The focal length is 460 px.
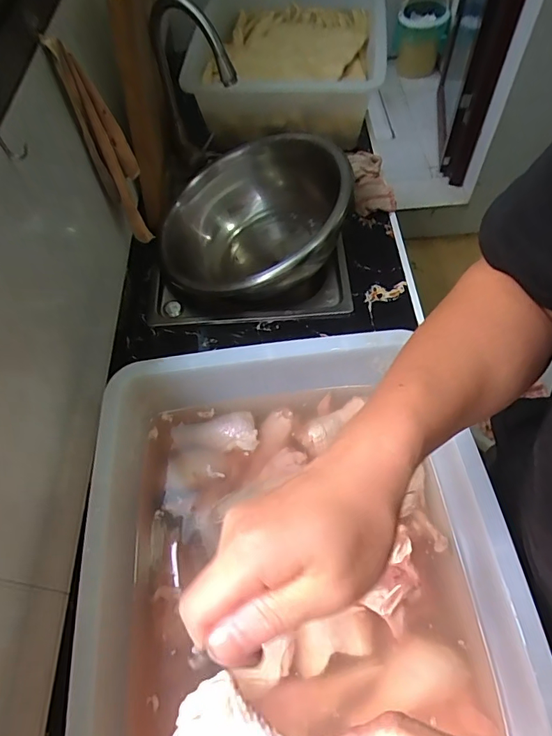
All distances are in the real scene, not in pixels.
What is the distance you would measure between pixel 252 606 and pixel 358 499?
0.225 ft

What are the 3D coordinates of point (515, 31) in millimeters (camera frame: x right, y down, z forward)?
(530, -743, 1008)

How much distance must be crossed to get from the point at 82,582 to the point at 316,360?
0.340 m

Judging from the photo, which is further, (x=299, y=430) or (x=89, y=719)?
(x=299, y=430)

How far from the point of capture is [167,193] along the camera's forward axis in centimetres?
100.3

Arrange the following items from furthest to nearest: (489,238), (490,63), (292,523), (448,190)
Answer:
(448,190)
(490,63)
(489,238)
(292,523)

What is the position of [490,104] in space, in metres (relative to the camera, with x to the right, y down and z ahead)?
(0.559, -0.686, 1.188)

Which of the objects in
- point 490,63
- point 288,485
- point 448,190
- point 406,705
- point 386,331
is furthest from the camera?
point 448,190

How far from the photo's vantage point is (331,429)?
0.565 meters

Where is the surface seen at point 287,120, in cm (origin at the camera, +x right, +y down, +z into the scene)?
(2.5, -51.5, 94.9)

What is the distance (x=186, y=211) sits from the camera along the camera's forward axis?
2.706 feet

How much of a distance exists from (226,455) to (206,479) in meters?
0.037

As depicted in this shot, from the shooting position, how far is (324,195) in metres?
0.903

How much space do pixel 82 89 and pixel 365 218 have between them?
50.5 cm

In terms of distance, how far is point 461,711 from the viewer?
1.396 feet

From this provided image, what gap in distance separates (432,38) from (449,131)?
0.472 m

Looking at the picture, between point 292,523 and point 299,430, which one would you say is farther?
point 299,430

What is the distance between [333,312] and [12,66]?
52.1 centimetres

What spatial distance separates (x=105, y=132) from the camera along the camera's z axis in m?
0.569

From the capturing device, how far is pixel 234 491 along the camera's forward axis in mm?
543

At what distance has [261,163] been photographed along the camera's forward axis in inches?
35.70

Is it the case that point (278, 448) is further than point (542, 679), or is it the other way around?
point (278, 448)

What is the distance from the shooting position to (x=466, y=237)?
1731 mm
